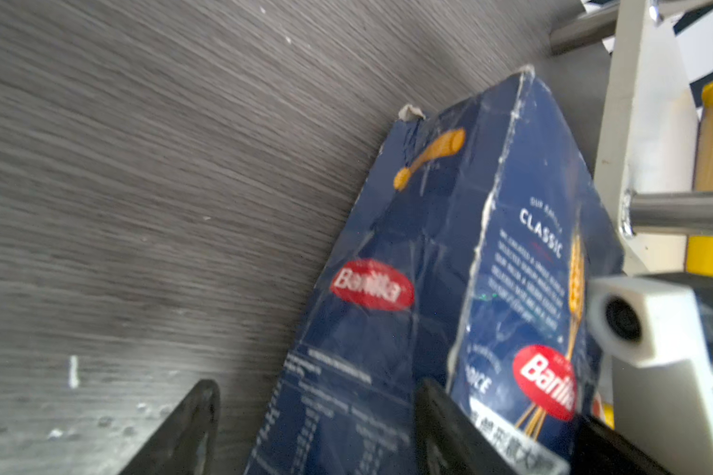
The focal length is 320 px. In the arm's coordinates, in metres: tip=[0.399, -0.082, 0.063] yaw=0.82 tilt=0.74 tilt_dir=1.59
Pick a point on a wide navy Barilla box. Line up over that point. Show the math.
Wide navy Barilla box: at (477, 238)
Spot straight below the gripper: (244, 347)
Error right in the picture ≈ 0.050 m
Error up in the picture ≈ 0.045 m
Picture right, in the arm's axes = (cos(yaw), sin(yaw)) = (cos(0.82), sin(0.82)) = (0.682, 0.731)
Picture up, in the arm's axes = (-sin(yaw), cos(yaw)) = (-0.731, 0.682)
Move = error right × picture right + error up × picture up = 0.050 × (0.682, 0.731) + 0.045 × (-0.731, 0.682) = (0.001, 0.067) m
New position = tip + move = (0.399, -0.082) + (0.001, 0.067) = (0.400, -0.015) m
Length of the move = √(0.001² + 0.067²) = 0.067 m
Lined up already (within 0.02 m)? 0.067 ≥ 0.02, so no
